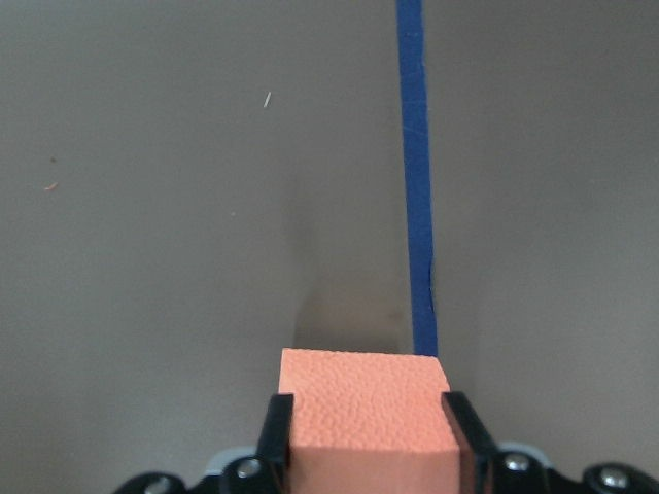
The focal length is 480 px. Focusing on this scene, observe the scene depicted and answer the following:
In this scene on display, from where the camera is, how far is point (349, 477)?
13.2cm

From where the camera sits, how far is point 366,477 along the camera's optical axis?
132 mm

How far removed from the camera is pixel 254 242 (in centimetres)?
18.7

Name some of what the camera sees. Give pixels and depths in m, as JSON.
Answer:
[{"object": "orange block", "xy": [368, 417], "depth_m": 0.141}]

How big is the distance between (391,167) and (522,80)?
60 mm

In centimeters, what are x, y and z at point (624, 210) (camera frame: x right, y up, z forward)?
(11.7, 1.5, 19.0)

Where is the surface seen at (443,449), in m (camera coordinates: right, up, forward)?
(0.031, -0.055, 0.131)

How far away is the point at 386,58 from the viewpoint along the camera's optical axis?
0.589ft

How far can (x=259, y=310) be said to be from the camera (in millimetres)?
191

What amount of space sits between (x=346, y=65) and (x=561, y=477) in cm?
14.8

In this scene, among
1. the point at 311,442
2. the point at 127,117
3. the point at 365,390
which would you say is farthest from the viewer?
the point at 127,117

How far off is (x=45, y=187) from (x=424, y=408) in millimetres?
159

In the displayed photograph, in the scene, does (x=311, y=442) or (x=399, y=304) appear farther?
(x=399, y=304)

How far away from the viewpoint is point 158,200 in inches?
7.23

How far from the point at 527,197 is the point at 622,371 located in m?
0.085

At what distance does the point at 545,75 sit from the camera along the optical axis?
7.18 inches

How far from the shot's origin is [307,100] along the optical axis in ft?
0.593

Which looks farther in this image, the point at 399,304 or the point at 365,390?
the point at 399,304
